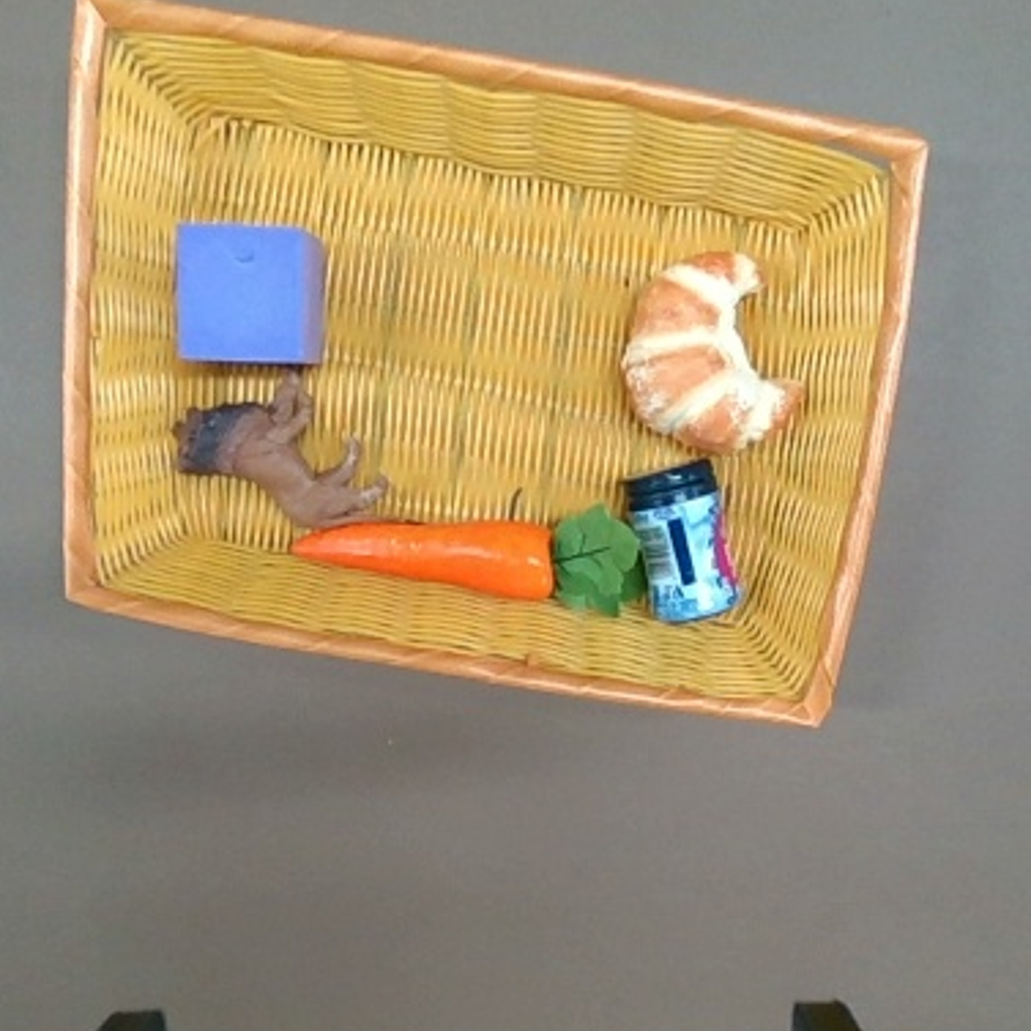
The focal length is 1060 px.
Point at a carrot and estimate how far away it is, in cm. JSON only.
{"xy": [419, 551], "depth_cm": 56.0}
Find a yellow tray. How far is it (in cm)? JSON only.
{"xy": [116, 304], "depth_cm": 51.1}
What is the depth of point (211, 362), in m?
0.558
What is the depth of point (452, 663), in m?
0.535
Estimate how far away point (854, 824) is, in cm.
61.0
